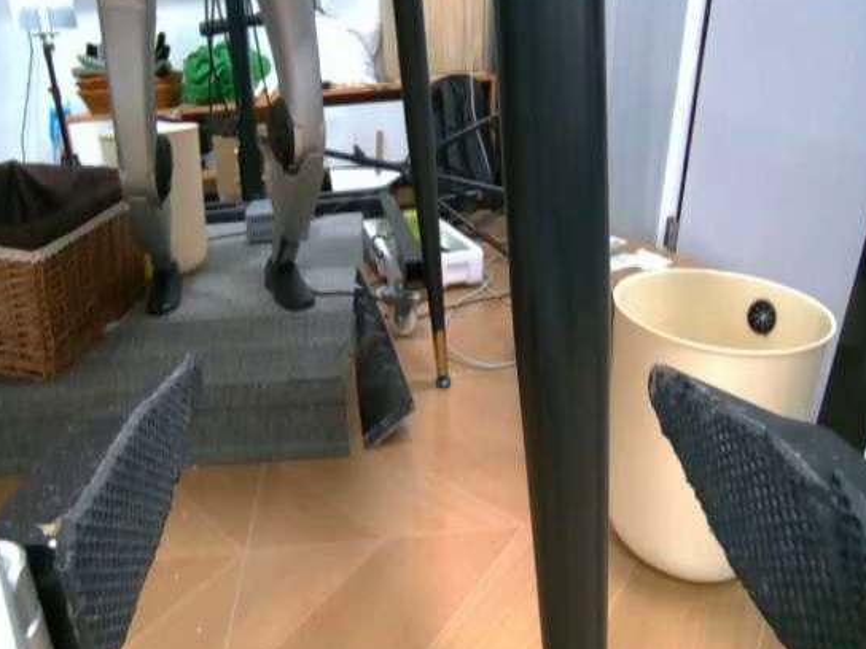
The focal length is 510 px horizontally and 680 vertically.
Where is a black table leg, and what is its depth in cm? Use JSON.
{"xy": [550, 21], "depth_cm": 21.9}
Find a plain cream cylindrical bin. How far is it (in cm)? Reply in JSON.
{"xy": [683, 318], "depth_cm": 70.0}
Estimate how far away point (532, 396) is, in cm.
26.7
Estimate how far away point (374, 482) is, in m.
0.813
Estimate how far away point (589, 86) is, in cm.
22.9
